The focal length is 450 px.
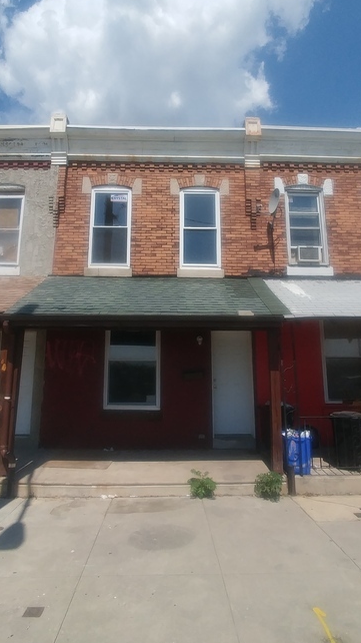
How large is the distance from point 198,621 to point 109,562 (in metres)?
1.44

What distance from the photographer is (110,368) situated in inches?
387

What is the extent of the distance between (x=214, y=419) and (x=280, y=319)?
329 centimetres

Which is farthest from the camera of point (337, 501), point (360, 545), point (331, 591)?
point (337, 501)

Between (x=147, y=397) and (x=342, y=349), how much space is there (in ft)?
14.6

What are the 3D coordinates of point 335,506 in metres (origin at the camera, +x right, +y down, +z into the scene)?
(2.36, 2.78, 7.05)

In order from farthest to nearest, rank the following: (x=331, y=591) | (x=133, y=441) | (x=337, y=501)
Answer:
(x=133, y=441)
(x=337, y=501)
(x=331, y=591)

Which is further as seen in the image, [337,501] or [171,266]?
[171,266]

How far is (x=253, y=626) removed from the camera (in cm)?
416

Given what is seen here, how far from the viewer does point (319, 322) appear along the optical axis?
32.5 feet

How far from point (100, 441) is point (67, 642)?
18.6 ft

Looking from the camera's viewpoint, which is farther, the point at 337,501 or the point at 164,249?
the point at 164,249

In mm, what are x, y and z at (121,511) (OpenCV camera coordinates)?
(-868, 2760, 6845)

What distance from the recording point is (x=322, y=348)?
9.94 metres

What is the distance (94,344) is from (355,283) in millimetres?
5830

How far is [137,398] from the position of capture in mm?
9742

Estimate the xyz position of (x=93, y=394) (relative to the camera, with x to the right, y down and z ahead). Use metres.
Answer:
(-1.84, 1.49, 9.62)

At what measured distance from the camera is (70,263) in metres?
9.96

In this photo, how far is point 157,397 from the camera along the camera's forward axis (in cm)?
969

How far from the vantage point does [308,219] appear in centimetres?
1045

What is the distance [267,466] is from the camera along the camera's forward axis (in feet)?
26.9

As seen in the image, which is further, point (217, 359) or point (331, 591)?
point (217, 359)

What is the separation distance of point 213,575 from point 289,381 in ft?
17.8
